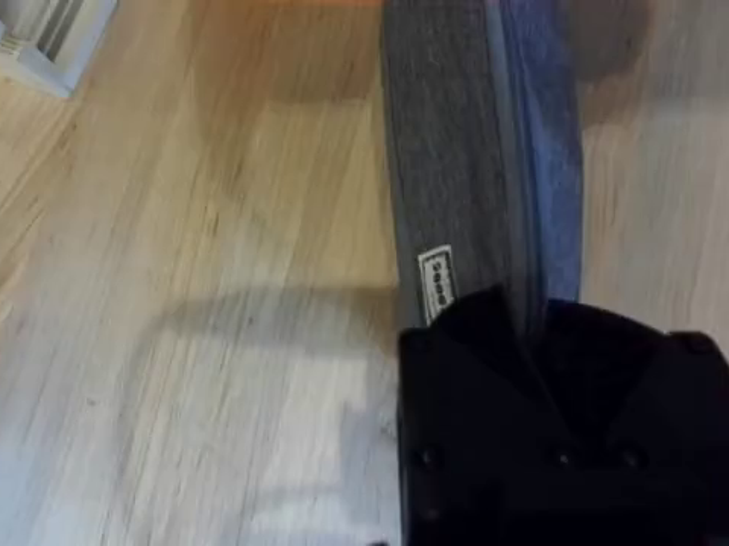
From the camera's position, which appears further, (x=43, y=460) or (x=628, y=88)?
(x=628, y=88)

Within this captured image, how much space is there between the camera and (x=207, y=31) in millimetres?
292

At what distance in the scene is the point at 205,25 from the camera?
293mm

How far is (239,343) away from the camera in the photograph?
27.0 centimetres

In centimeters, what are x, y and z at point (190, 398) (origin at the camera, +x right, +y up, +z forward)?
(-8.3, -6.0, 26.6)

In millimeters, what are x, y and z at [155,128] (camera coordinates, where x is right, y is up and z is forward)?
(-105, 73, 285)

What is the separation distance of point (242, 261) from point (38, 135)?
12.2 centimetres

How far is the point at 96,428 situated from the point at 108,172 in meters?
0.125

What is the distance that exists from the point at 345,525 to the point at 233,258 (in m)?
0.138

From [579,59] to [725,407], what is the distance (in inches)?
8.99

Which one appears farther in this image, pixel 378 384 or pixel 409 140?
pixel 378 384

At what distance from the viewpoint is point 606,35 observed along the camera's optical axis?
0.289 metres

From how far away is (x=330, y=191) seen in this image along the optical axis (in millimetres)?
279

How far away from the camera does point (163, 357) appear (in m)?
0.269

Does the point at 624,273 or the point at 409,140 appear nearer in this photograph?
the point at 409,140

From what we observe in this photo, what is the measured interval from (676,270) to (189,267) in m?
0.242

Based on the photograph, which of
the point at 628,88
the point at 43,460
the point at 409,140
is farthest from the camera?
the point at 628,88

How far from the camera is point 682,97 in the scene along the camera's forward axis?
0.284 metres

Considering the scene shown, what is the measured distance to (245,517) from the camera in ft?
0.848

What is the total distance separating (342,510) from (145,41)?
10.03 inches

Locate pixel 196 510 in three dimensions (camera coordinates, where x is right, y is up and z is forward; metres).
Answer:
(-0.078, -0.110, 0.259)

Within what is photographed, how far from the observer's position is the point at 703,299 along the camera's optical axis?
270 mm

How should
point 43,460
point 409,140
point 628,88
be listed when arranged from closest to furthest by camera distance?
point 409,140, point 43,460, point 628,88
